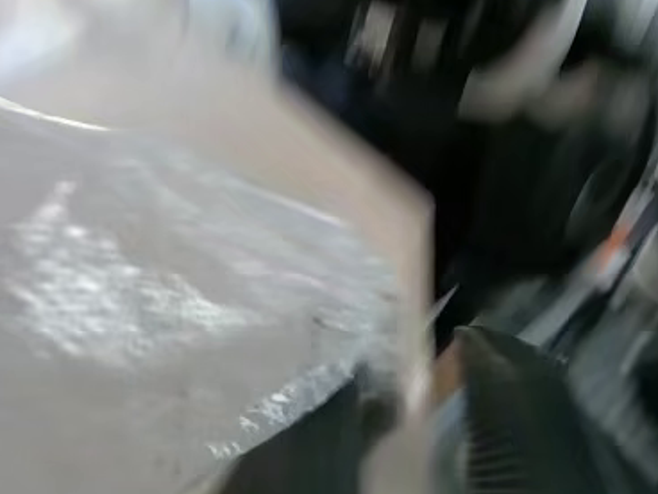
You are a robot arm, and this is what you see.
Operator: Guess how far point (x=653, y=306) is from the lens. Answer in a sentence.
Robot: That's 31 cm.
Operator: Please tell me the depth of point (x=333, y=382) as seen from the camera. Tell me briefly.
Robot: Somewhere near 7 cm.
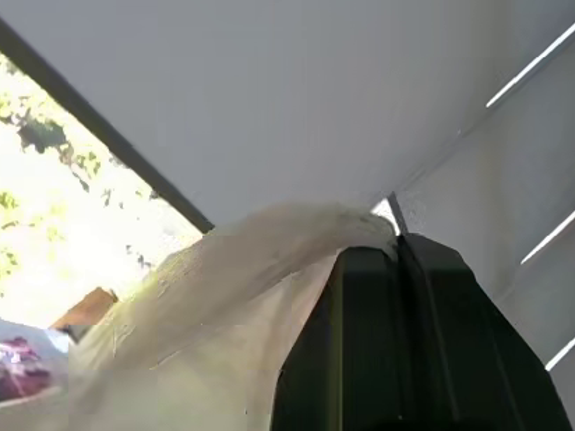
Operator: Guess how far point (x=406, y=360) is from the lens. Answer in a sentence.
Robot: That's 7 cm.
Operator: Please tell me the depth of point (x=352, y=321) as seen from the camera. Tell me briefly.
Robot: Somewhere near 7 cm.
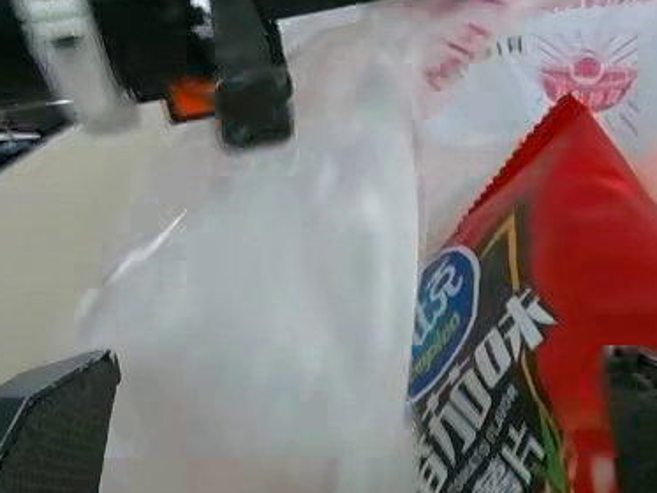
Operator: Guess how far point (x=88, y=465) is from the lens. Answer in a sentence.
Robot: That's 9 cm.
Operator: Please tell me the depth of point (x=136, y=74) as seen from the camera. Tell me briefly.
Robot: Somewhere near 15 cm.
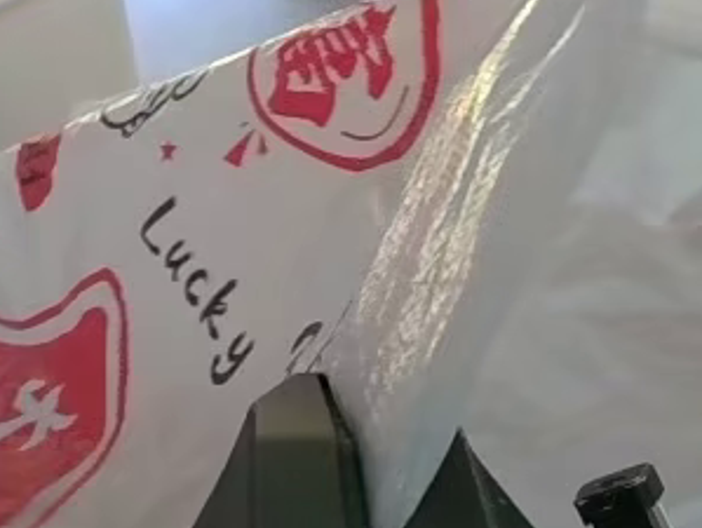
Operator: Guess how far point (x=167, y=167) is from the lens. Answer in a sentence.
Robot: That's 15 cm.
Operator: Please tell me the depth of point (x=231, y=111) as seen from the camera. Tell me briefly.
Robot: Somewhere near 14 cm.
